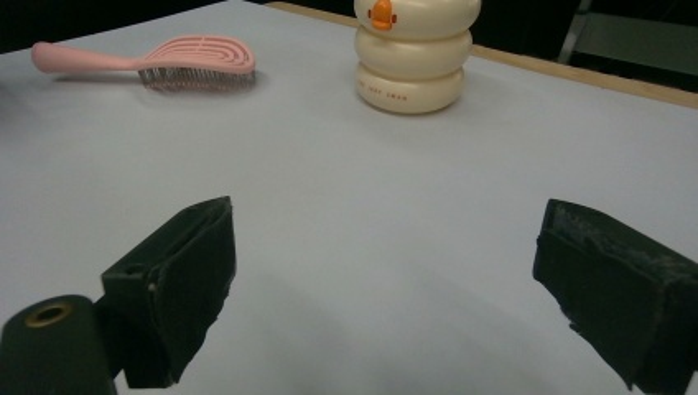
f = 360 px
Along the camera's viewing axis, pixel [397, 46] is 279 millimetres out.
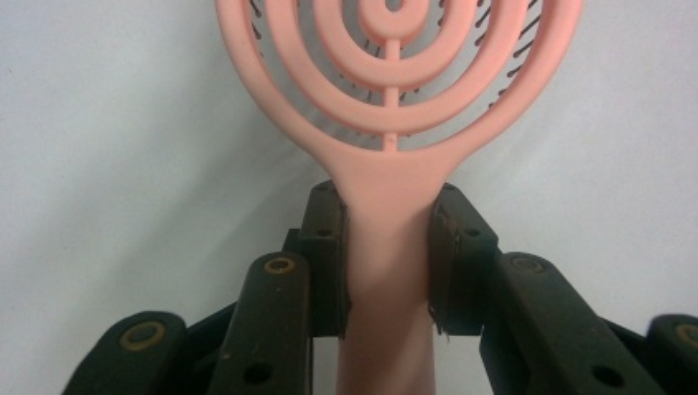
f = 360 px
Along the camera's viewing axis, pixel [5, 137] is 136 millimetres out.
